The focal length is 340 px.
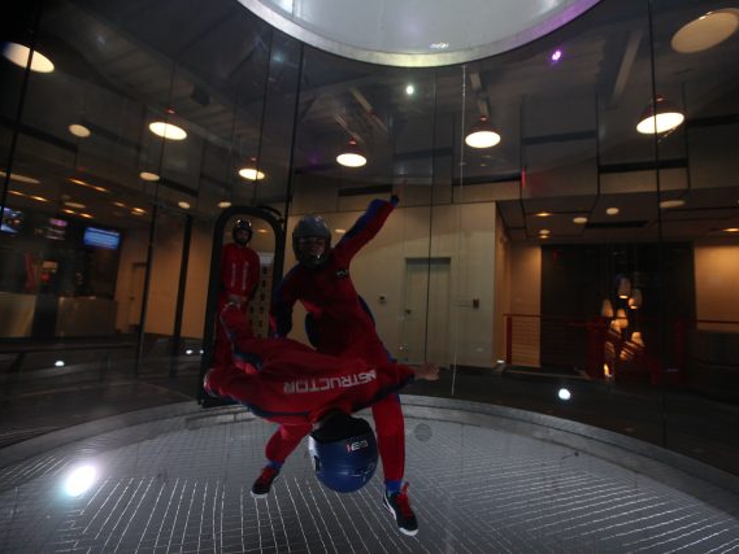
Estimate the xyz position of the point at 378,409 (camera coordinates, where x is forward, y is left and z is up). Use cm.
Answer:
(161, -5, -62)

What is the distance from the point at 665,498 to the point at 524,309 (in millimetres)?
9102

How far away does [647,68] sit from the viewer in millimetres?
5165

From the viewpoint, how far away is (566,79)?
5.53m

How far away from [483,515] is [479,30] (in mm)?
3927

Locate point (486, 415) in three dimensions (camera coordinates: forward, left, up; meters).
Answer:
(4.29, -1.51, -1.77)

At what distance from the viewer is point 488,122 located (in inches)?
218

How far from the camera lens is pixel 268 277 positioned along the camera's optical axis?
260cm

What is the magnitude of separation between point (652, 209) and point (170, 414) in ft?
32.2

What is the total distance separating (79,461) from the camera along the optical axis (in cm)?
263

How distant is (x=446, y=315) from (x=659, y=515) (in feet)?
16.3

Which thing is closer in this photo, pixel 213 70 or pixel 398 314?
pixel 213 70

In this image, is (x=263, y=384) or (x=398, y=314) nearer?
(x=263, y=384)

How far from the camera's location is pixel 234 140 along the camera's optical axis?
599 centimetres

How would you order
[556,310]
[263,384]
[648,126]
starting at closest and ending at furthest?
[263,384], [648,126], [556,310]

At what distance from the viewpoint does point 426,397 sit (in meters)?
4.63

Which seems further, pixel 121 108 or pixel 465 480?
pixel 121 108

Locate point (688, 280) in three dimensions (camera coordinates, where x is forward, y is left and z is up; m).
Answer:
(7.85, -7.74, -0.09)

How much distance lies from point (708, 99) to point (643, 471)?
6090 millimetres

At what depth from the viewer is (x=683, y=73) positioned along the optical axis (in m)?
4.95

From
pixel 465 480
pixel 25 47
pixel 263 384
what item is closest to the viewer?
pixel 263 384

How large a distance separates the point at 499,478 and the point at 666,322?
806 centimetres

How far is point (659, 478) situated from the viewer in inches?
102
